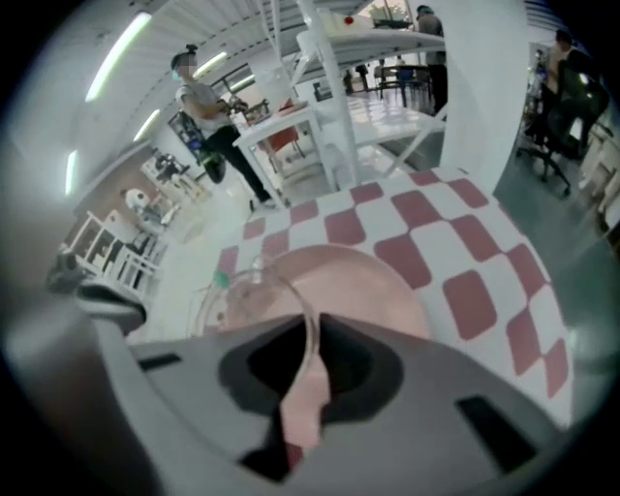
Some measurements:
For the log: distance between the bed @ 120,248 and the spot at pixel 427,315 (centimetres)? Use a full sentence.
I can't tell, because I don't see any bed.
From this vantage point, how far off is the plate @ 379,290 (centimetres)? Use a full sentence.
From where the picture was taken, the plate @ 379,290 is about 16.8 centimeters away.
